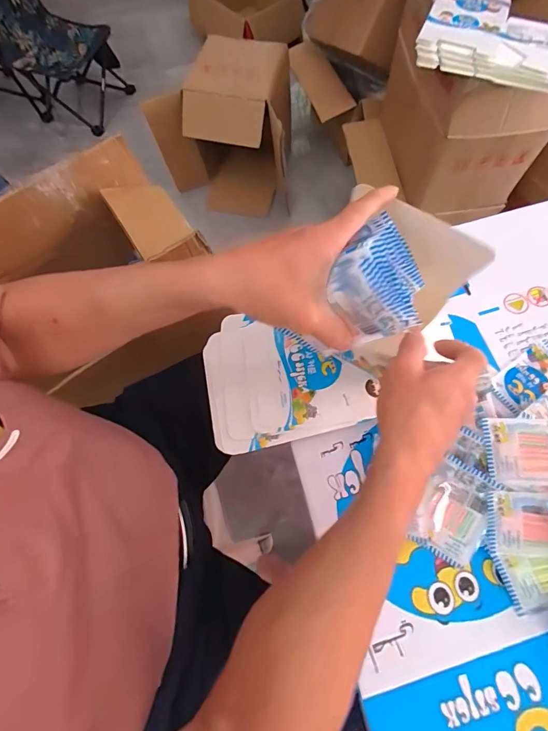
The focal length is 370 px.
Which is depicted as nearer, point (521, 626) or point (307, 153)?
point (521, 626)

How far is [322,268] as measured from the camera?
276 millimetres

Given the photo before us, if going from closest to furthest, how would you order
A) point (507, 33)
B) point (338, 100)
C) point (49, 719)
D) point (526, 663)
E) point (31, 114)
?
point (49, 719), point (526, 663), point (507, 33), point (338, 100), point (31, 114)

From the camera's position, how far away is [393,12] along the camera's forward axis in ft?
2.834

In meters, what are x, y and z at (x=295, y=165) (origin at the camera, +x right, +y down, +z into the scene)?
(0.101, -0.916, 1.549)

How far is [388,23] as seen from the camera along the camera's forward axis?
0.886 metres

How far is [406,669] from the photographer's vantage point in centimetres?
41.3

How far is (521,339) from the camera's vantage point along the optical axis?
48.0cm

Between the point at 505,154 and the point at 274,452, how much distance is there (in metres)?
0.903

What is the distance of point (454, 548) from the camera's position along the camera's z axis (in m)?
0.421

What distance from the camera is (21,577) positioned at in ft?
0.788

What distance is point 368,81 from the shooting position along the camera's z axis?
3.427 ft

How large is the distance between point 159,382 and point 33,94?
1521mm

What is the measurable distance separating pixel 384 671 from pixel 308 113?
1589 millimetres

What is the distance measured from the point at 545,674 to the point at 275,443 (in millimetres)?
335

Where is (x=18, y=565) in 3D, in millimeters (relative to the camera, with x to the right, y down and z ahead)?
(-147, 111, 242)

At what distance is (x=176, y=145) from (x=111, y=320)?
3.507ft

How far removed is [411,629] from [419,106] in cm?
91.4

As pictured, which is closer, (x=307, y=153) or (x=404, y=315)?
(x=404, y=315)

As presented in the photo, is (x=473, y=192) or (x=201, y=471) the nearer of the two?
(x=201, y=471)

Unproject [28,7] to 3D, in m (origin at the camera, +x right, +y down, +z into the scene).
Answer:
(-0.881, -1.295, 1.183)

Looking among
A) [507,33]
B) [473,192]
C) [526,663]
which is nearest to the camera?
[526,663]

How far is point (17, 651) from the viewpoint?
22.6 centimetres
